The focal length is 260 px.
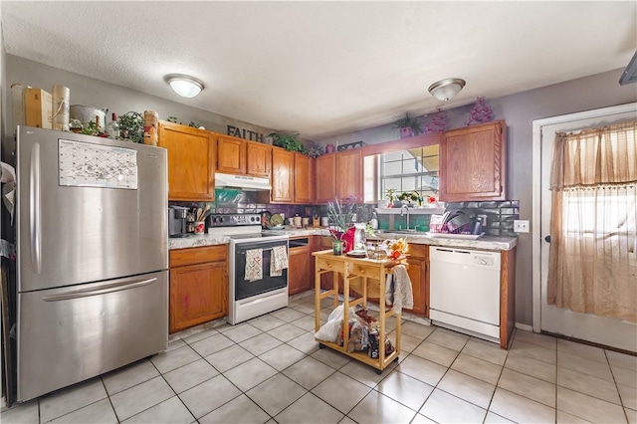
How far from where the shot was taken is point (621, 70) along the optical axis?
2.34 m

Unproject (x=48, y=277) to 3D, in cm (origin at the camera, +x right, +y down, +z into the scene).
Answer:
(-181, 44, 175)

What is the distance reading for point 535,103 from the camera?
9.02 ft

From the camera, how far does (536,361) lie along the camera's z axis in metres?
2.17

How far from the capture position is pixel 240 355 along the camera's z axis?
226 centimetres

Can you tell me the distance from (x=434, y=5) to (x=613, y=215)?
2400 mm

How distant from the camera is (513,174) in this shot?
2867 millimetres

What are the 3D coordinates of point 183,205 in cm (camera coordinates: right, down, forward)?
(-164, -8, 318)

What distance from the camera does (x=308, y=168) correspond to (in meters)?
4.41

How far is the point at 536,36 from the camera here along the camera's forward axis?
193 cm

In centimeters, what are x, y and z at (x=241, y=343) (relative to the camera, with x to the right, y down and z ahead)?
(-73, 125, 247)

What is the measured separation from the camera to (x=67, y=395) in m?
1.78

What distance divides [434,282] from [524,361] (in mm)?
925

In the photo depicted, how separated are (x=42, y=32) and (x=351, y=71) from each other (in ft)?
7.84

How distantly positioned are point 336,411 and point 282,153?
3243mm

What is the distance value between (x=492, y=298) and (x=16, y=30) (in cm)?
439

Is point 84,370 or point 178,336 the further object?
point 178,336

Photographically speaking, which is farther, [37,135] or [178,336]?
[178,336]

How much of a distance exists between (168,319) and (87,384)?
65 centimetres

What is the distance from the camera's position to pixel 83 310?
187cm
